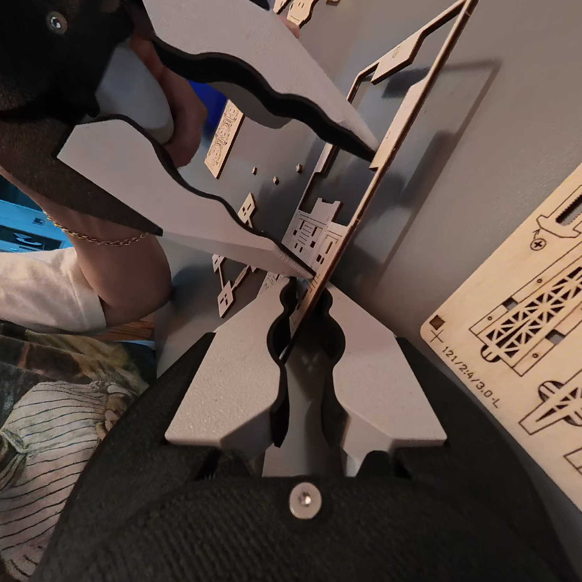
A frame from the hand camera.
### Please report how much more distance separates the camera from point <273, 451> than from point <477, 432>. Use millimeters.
97 mm

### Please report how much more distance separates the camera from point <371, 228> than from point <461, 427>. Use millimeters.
78 mm

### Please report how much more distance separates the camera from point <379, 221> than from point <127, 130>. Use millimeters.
31 mm

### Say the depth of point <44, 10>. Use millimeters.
96 mm

